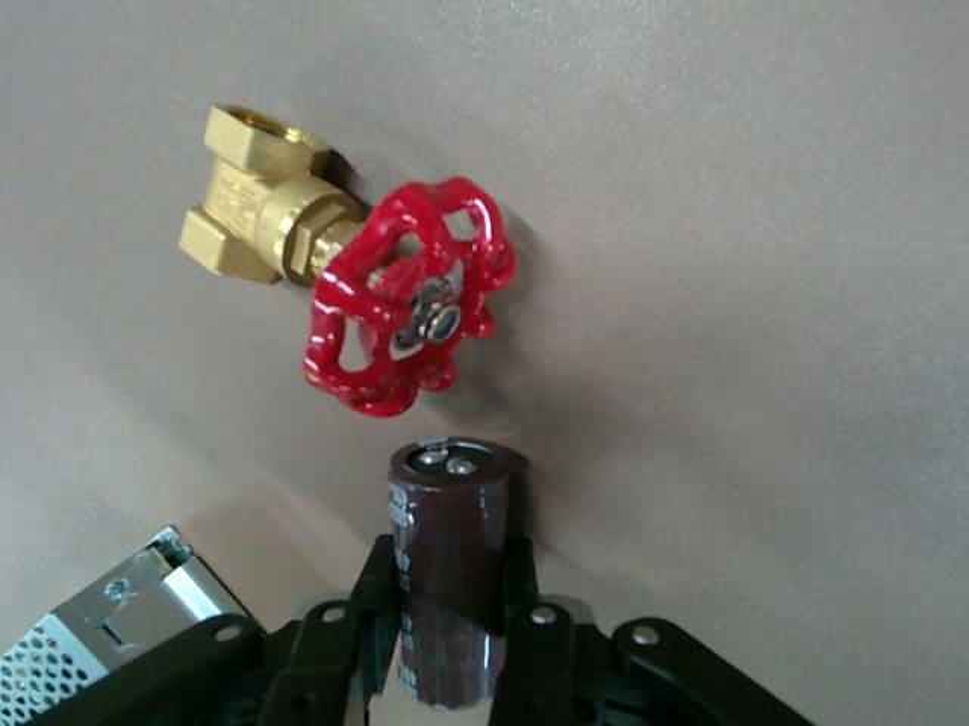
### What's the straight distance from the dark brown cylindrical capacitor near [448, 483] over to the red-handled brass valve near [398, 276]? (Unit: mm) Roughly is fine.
53 mm or so.

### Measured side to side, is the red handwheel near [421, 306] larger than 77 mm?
No.

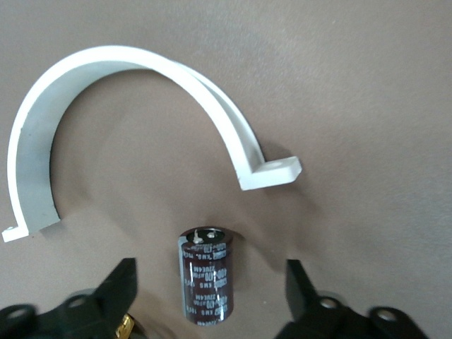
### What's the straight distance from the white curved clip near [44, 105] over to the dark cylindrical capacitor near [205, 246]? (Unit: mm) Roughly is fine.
127 mm or so.

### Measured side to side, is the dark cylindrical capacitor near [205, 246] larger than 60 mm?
No.

